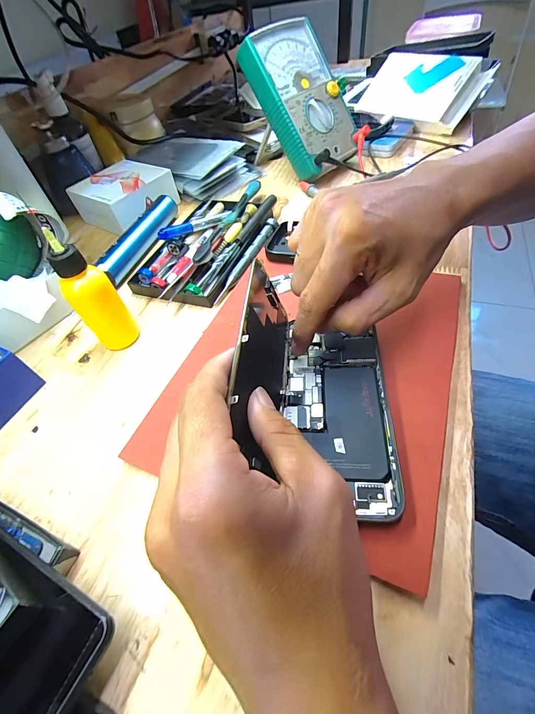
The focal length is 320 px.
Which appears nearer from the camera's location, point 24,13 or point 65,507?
point 65,507

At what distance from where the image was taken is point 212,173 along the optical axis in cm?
42.3

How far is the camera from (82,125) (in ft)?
1.548

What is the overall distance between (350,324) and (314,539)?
0.129 metres

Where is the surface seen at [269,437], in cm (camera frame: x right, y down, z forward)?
(0.1, 3.6, 14.1)

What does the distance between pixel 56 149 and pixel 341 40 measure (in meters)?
2.141

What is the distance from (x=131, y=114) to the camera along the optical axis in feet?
1.637

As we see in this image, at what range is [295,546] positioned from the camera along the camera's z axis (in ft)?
0.334

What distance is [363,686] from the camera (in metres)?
0.094

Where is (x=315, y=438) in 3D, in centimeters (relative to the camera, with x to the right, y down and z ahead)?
(3.0, 5.0, 19.8)

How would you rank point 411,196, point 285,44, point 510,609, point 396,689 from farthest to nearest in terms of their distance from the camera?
point 285,44
point 510,609
point 411,196
point 396,689

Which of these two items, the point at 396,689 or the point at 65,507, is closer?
the point at 396,689

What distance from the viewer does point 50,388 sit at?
27.2 centimetres

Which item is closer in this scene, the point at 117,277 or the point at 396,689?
the point at 396,689

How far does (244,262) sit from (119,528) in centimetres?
25.3

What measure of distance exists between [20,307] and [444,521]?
1.193ft

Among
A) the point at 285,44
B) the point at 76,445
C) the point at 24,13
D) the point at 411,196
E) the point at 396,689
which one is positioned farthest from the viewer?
the point at 24,13

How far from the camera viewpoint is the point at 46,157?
440 millimetres

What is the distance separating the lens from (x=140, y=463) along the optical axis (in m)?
0.211

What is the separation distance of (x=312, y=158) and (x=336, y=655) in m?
0.462

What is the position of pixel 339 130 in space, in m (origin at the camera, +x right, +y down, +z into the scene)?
(0.096, -0.301, 0.427)

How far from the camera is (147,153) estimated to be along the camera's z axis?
0.498 meters

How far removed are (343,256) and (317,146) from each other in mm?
322
